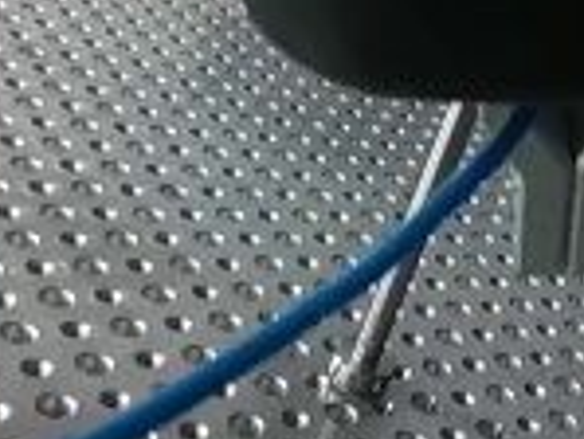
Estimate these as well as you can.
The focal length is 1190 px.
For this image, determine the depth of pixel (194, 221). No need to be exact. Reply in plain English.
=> From where the picture was taken, pixel (194, 221) is about 0.38 m away.
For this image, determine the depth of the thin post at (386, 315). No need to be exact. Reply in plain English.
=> From where the picture was taken, the thin post at (386, 315) is about 0.32 m away.
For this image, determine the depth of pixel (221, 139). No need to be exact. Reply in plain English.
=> From where the picture was taken, pixel (221, 139) is about 0.44 m away.
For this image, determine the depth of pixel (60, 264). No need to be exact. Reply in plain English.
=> From where the picture was taken, pixel (60, 264) is about 0.34 m away.
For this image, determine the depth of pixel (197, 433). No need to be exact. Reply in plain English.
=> From where the picture was taken, pixel (197, 433) is about 0.30 m away.
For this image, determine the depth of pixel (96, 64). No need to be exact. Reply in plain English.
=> From where the picture was taken, pixel (96, 64) is about 0.47 m away.
